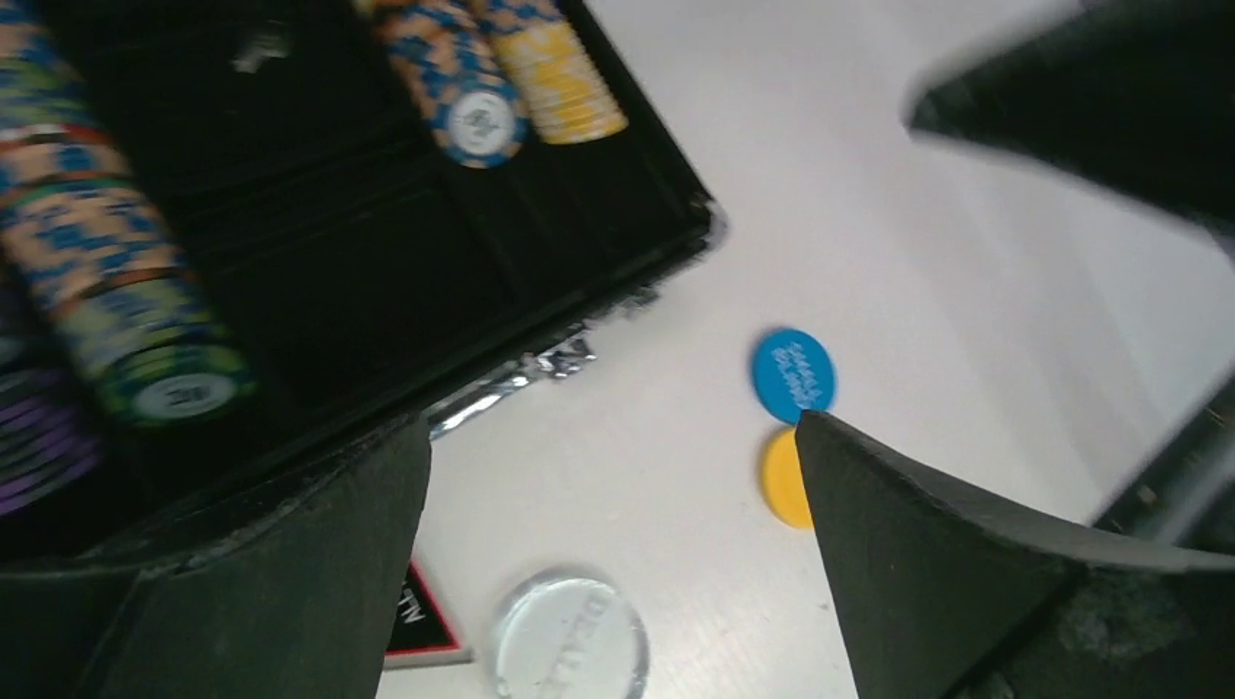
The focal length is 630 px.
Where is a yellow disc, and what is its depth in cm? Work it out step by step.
Location: (782, 469)
Edges: (774, 439), (791, 526)
Span in the image = √((791 - 774)² + (526 - 439)²) = 89 px
True span ≈ 4.3 cm
Distance = focal length × true span / span in the image = 630 × 4.3 / 89 = 30.4 cm
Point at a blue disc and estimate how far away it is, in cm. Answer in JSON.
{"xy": [795, 370], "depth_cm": 32.4}
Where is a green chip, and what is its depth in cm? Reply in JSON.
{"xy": [174, 385], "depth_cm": 19.6}
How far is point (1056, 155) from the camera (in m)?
0.128
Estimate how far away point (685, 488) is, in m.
0.291
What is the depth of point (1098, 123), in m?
0.120
